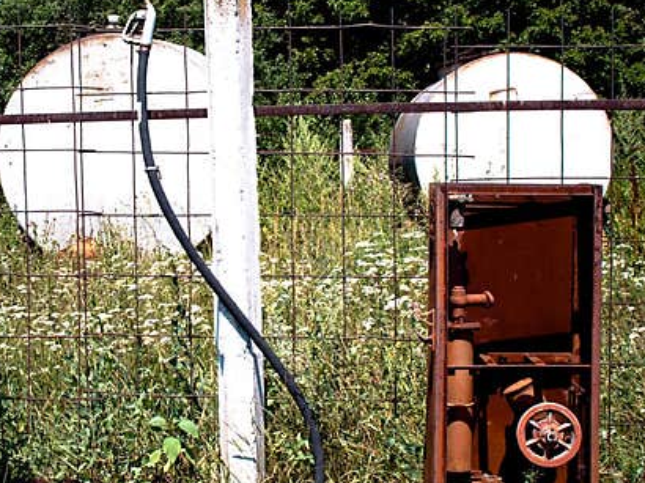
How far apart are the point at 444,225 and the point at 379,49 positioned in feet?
61.2

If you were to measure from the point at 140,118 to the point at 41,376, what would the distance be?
1.62 m

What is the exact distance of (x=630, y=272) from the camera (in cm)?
653

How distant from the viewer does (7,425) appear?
16.9ft

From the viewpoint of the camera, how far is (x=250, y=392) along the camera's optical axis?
4794mm

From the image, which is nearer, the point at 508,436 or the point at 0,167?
the point at 508,436

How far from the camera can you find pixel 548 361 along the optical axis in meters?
4.61

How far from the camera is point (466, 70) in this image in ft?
40.2

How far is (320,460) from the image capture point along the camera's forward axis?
4572mm

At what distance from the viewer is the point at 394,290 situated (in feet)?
19.4

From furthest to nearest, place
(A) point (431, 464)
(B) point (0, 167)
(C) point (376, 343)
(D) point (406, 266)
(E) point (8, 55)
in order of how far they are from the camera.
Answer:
(E) point (8, 55) → (B) point (0, 167) → (D) point (406, 266) → (C) point (376, 343) → (A) point (431, 464)

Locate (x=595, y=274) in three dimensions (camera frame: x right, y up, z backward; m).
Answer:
(1.05, -0.13, -4.47)

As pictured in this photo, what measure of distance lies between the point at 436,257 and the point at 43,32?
42.6 feet

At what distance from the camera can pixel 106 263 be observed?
791cm

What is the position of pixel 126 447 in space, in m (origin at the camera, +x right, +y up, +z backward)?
(-0.88, -0.93, -4.98)

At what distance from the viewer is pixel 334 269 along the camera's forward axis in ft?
26.6

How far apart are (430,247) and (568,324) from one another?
661 mm

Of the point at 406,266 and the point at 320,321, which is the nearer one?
the point at 320,321

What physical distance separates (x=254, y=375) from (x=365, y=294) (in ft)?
5.01

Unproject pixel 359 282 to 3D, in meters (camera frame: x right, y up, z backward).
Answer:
(0.19, -0.22, -6.06)

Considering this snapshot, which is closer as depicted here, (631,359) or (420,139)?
(631,359)

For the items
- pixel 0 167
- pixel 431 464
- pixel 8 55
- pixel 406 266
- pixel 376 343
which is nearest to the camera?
pixel 431 464

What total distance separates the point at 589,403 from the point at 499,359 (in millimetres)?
386
